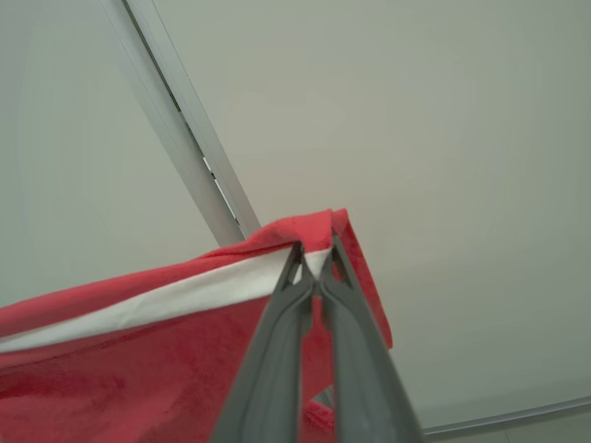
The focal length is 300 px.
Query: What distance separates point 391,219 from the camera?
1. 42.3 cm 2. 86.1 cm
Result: 1.
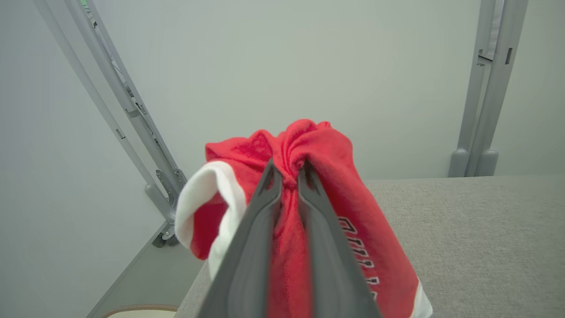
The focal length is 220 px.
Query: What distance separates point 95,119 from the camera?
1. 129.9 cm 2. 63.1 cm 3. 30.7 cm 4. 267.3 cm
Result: 2.
